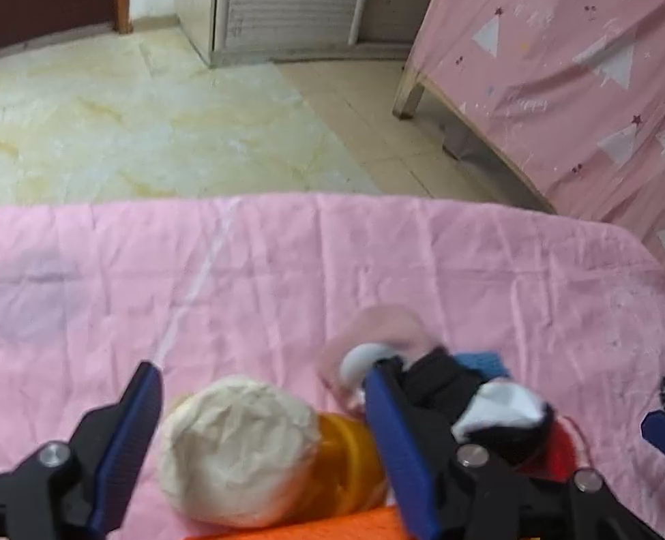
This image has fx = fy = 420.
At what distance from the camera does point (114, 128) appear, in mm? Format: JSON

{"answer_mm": 1349}

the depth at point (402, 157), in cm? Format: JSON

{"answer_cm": 161.6}

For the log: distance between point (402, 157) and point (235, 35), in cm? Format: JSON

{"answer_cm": 93.1}

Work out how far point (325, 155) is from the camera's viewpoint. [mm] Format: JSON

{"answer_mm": 1506}

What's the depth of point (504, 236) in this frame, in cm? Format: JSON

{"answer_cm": 25.6}

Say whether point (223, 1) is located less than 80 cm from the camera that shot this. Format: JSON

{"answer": false}

